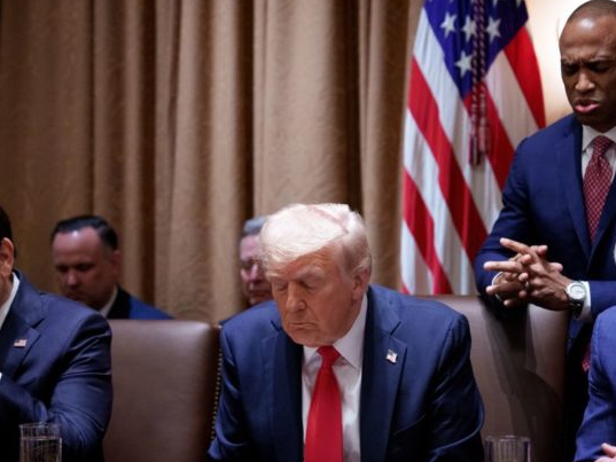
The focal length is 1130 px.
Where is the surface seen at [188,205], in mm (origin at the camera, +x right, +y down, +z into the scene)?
(-545, -115, 5204)

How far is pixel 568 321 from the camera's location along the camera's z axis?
3.06 meters

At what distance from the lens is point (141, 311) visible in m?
4.90

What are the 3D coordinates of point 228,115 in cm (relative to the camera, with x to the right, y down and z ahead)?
(-35, -52, 509)

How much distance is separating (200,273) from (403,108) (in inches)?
47.4

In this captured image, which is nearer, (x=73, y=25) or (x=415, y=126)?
(x=415, y=126)

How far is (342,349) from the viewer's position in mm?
2732

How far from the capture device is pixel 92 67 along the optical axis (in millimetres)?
5413

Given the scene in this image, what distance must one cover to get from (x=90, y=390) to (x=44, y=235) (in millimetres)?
2631

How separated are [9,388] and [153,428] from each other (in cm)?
51

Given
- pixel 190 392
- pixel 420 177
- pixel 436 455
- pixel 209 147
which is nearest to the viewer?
pixel 436 455

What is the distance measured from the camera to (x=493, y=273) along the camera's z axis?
3.19 m

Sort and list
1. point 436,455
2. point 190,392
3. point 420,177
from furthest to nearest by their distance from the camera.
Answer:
point 420,177 > point 190,392 > point 436,455

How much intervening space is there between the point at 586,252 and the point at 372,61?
194 cm

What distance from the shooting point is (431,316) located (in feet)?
9.17

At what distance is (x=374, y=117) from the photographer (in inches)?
191

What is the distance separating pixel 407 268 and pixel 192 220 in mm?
1267

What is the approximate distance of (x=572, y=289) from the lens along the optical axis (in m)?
3.02

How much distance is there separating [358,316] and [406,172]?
1730 mm

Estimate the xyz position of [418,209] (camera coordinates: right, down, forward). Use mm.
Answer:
(428, -85, 4391)

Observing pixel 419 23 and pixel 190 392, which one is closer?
pixel 190 392

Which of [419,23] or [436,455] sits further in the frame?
[419,23]

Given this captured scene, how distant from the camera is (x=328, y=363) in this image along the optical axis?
2.73 metres
